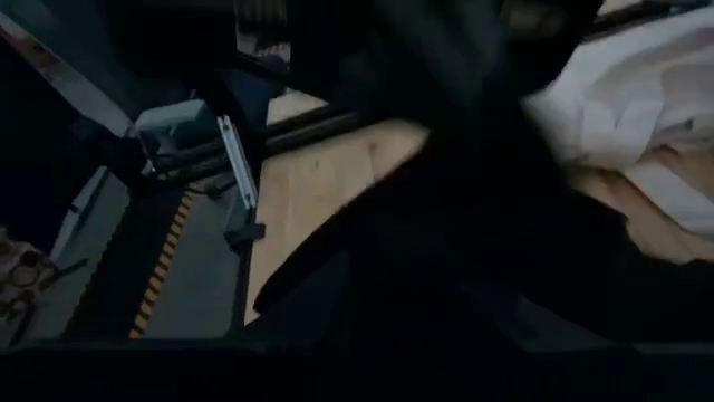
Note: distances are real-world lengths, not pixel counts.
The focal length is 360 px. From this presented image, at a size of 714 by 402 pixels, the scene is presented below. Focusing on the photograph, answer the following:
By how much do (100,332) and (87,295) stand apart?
299 millimetres

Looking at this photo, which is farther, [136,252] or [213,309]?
[136,252]

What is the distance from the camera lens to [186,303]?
5.250ft

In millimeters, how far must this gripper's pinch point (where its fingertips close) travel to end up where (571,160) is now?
412

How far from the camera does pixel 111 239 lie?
2046mm

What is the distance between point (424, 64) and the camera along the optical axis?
0.094 m

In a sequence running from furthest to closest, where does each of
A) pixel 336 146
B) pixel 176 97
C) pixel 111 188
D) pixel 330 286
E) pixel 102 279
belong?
1. pixel 111 188
2. pixel 102 279
3. pixel 176 97
4. pixel 336 146
5. pixel 330 286

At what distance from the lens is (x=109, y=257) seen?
6.388 ft

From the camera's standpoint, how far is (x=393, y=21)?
99 millimetres

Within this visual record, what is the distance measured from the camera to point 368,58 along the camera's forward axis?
11.2 centimetres

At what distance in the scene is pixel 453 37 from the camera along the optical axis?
0.323ft

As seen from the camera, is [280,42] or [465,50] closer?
[465,50]

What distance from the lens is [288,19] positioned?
0.403ft

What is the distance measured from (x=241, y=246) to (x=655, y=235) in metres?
0.521

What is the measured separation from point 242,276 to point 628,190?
500mm

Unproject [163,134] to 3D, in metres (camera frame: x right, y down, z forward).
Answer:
(-0.679, -0.237, 1.243)

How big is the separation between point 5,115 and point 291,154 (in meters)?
2.413

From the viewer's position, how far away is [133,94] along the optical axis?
129.9 centimetres

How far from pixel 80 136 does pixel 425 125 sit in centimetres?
68.8

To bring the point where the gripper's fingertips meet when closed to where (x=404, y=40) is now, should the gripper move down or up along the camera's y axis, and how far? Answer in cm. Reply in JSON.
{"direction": "up", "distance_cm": 6.2}

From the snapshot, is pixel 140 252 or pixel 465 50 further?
pixel 140 252

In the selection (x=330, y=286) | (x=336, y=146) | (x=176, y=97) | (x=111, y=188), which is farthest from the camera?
(x=111, y=188)

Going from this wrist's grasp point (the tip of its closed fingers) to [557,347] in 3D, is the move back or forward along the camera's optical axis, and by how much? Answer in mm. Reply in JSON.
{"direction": "back", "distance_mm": 56}

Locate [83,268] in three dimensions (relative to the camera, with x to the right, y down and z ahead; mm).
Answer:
(-1519, 359, 1964)

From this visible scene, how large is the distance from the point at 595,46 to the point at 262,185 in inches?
21.84

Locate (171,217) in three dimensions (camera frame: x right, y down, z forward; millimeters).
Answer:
(-1044, 78, 1995)

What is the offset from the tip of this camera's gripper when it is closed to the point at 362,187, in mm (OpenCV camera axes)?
(-6, -43, 436)
